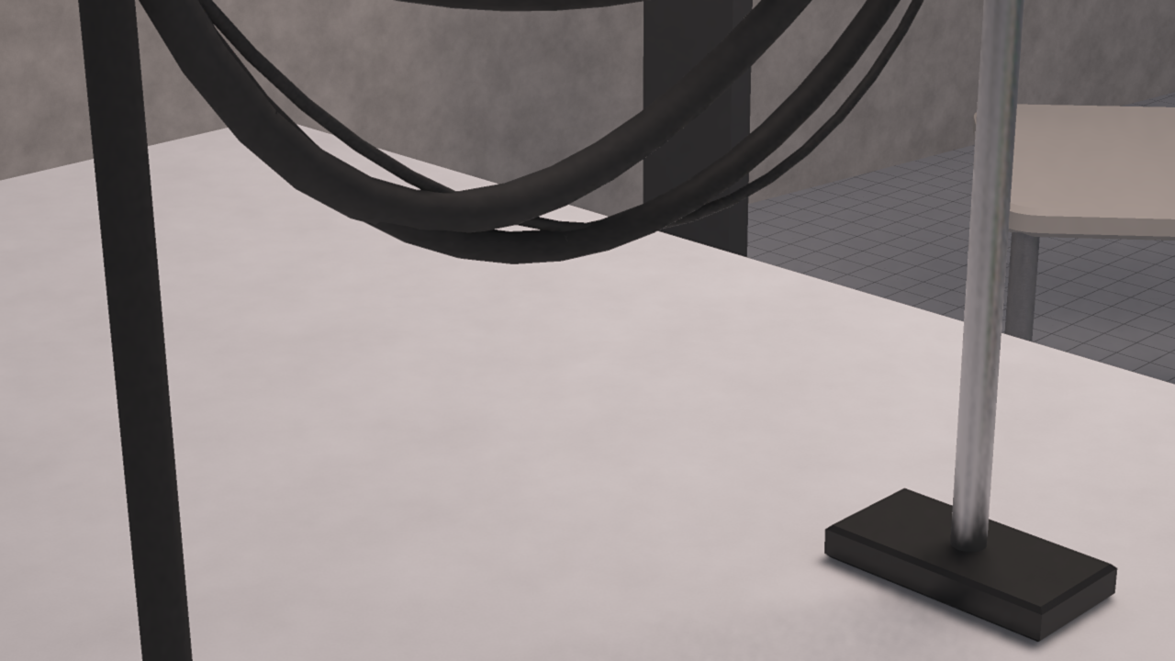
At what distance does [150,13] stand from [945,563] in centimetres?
43.3

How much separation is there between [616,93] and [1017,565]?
8.443 feet

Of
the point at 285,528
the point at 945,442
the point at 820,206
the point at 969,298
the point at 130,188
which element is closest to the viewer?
the point at 130,188

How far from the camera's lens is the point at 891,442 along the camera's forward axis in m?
0.947

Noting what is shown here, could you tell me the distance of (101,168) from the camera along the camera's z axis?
48.4 cm

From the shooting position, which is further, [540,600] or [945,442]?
[945,442]

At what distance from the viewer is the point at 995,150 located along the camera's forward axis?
29.59 inches

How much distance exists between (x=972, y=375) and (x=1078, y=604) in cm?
9.7

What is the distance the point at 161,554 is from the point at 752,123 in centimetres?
307.1

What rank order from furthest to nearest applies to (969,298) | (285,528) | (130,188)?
(285,528), (969,298), (130,188)

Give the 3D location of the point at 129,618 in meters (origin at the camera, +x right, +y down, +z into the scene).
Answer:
(-0.178, 0.112, 0.796)

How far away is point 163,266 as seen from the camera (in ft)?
3.893

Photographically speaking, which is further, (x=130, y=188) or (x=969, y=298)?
(x=969, y=298)

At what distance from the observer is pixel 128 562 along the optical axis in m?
0.840

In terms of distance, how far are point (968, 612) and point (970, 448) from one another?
63mm

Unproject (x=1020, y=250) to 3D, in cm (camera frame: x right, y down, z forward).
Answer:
(43.3, -8.0, 205.0)

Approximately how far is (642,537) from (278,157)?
0.378 m

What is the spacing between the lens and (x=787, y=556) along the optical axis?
84.0 cm

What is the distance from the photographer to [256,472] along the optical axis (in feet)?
3.022

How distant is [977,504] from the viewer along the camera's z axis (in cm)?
80.3

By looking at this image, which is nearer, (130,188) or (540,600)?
(130,188)

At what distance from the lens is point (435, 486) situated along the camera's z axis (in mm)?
906

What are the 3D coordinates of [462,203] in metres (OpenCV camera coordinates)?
(-0.035, -0.035, 0.566)
